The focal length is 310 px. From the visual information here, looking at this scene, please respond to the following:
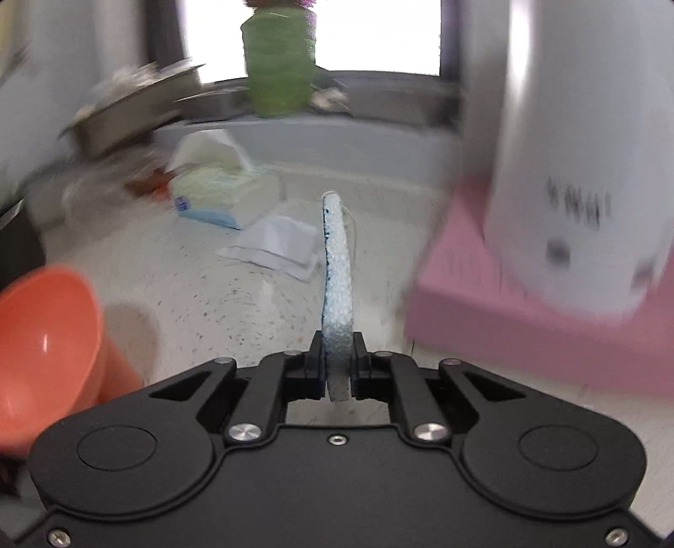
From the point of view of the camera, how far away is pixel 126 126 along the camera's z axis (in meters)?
0.422

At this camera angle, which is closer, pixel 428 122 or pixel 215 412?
pixel 215 412

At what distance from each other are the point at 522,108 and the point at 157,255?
0.354 metres

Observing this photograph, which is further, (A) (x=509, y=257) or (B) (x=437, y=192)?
(B) (x=437, y=192)

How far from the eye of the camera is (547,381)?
15.4 centimetres

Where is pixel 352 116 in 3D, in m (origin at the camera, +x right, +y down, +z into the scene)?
(0.013, -0.160, 0.299)

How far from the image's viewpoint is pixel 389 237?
296mm

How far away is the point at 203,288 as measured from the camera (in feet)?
0.849

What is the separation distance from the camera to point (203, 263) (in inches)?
11.35

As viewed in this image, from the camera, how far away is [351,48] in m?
0.417

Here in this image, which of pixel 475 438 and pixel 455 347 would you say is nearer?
pixel 475 438

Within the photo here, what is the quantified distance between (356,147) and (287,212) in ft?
0.361

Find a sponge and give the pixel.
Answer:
(335, 269)

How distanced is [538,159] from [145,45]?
0.900 metres

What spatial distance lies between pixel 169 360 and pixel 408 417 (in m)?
0.198

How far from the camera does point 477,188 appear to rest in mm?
230

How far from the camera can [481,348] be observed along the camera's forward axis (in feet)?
0.536

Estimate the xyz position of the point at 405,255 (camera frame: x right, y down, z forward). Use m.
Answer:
(0.058, -0.014, 0.274)
